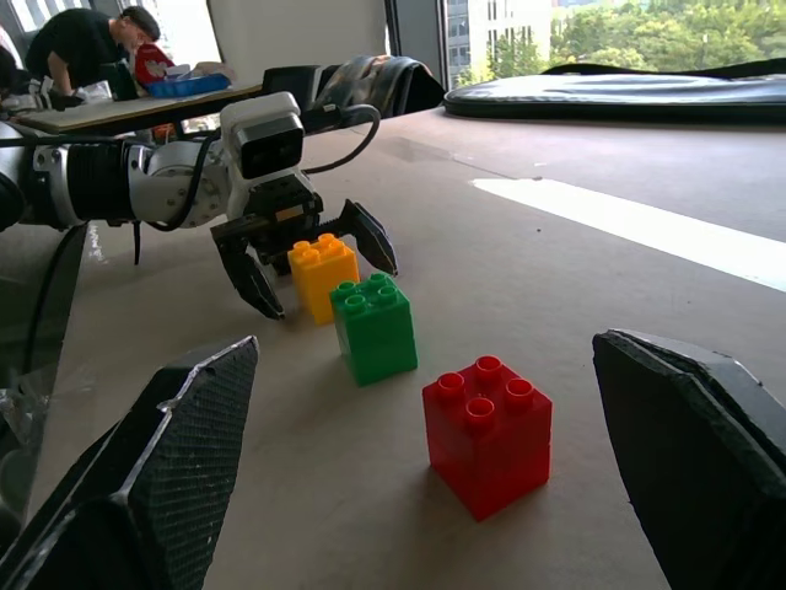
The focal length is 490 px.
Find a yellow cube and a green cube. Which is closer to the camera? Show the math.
Yellow cube: pixel (326, 263), depth: about 27.1 cm
Green cube: pixel (372, 314), depth: about 21.8 cm
Comparison: 21.8 < 27.1
Answer: green cube
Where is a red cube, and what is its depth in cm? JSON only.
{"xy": [486, 417], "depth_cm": 14.7}
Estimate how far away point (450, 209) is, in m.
0.410
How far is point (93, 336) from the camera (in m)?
0.311
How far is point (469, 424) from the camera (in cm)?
14.9
